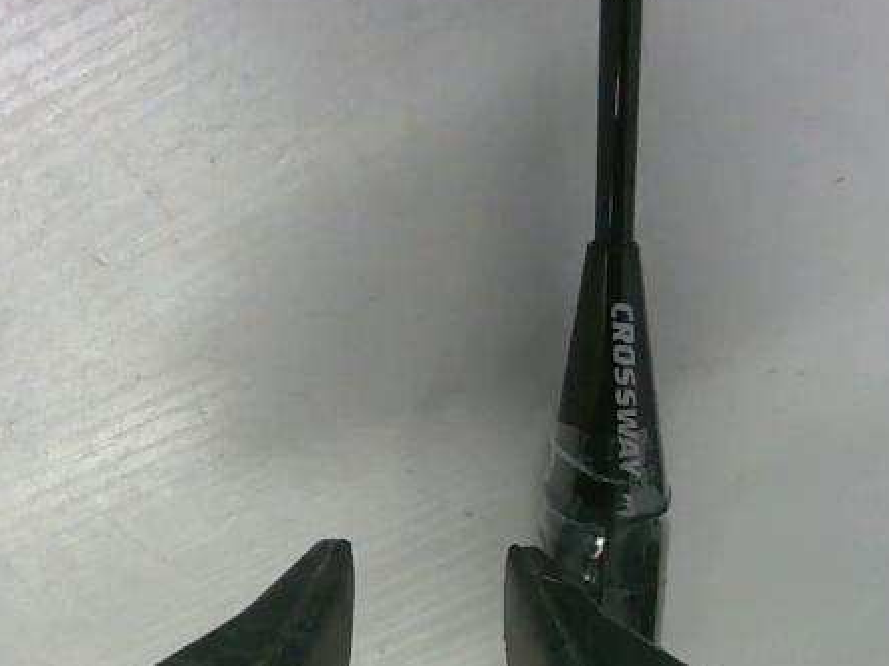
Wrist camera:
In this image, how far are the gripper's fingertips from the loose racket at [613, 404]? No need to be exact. Approx. 43 mm.
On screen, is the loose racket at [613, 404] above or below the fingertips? Above.
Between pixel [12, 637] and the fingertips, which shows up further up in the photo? The fingertips.
